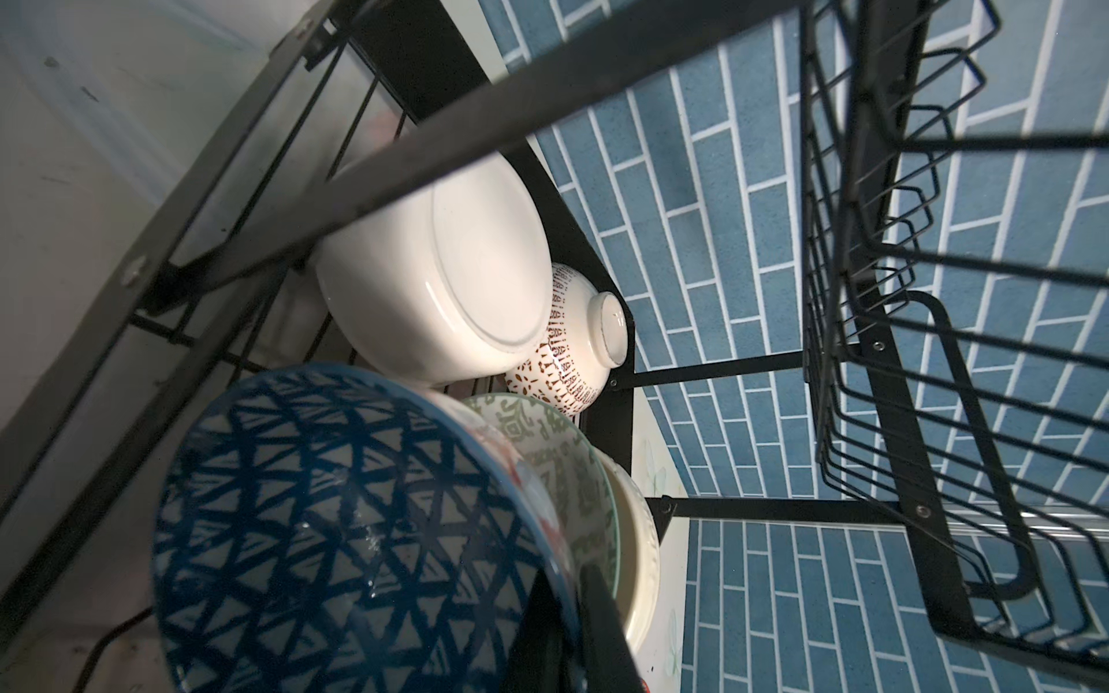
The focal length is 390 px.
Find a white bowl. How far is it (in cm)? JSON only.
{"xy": [432, 282], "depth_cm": 13.8}
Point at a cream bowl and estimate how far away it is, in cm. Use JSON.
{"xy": [636, 540], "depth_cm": 17.1}
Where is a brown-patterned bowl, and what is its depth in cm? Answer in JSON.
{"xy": [576, 354], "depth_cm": 24.1}
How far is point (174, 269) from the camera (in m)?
0.082
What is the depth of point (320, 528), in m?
0.130
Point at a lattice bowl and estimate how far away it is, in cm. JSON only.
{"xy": [335, 527], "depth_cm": 13.2}
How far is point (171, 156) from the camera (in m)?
0.140
